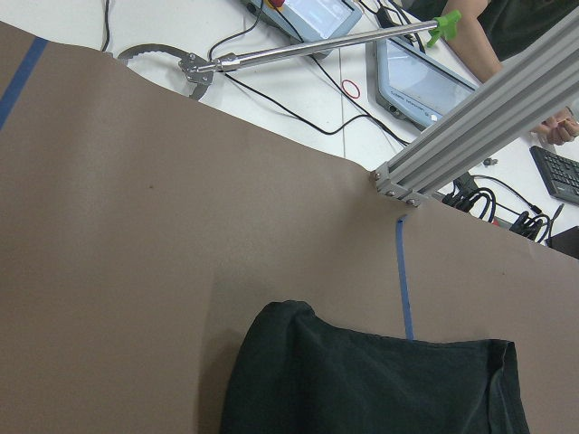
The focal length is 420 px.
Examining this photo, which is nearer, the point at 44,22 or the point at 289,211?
the point at 289,211

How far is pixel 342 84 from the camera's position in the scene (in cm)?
76.7

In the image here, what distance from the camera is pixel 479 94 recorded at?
38.8cm

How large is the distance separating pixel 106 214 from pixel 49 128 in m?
0.084

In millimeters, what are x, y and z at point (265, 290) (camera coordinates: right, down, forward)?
(-21, 62, 367)

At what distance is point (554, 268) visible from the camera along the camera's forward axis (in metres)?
0.636

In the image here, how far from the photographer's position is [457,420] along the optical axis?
1.312 feet

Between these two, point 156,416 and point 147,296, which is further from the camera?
point 147,296

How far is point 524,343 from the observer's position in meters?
0.518

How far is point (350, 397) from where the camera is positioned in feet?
1.138

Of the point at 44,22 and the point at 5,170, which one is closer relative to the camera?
the point at 5,170

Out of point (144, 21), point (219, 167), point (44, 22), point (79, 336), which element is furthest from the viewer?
point (144, 21)

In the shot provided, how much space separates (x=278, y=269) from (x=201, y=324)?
0.089 m

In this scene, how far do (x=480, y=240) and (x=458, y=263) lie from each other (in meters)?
0.072

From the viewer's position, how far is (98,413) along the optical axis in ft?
0.866

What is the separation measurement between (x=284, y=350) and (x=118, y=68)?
0.971ft

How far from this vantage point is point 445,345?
1.451 ft

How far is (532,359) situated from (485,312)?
0.085 m

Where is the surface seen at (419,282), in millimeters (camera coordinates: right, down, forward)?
(144, 71, 470)

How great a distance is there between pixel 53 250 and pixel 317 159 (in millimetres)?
282

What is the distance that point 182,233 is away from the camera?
350 mm

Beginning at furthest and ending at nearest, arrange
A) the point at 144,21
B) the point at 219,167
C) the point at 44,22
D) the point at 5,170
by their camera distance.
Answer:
the point at 144,21
the point at 44,22
the point at 219,167
the point at 5,170

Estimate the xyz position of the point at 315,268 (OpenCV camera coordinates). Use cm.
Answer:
(2.4, 4.7, 40.6)
